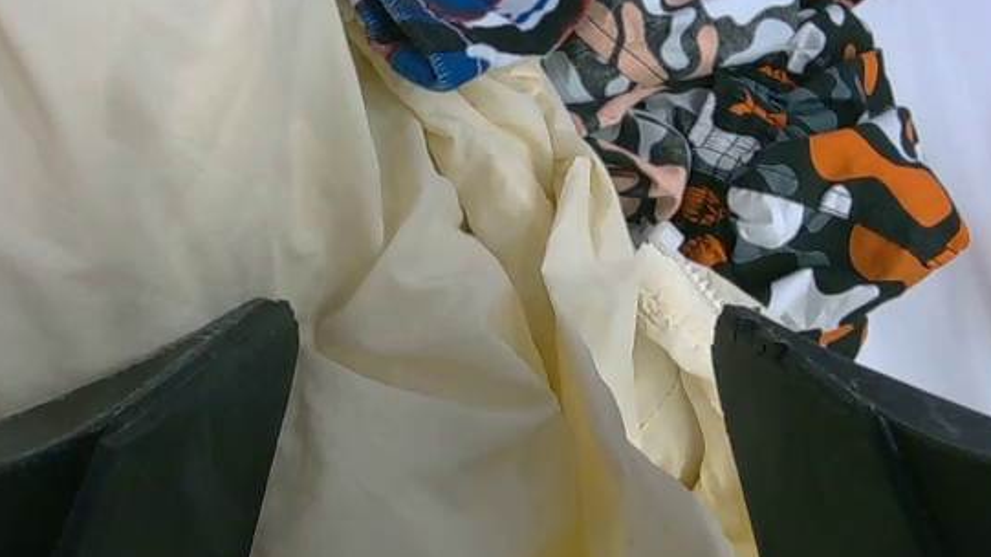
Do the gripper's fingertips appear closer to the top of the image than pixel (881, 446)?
yes
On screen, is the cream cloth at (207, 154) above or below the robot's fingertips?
above
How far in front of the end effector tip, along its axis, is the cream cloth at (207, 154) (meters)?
0.008 meters
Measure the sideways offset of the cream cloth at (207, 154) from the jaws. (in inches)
2.0 inches left
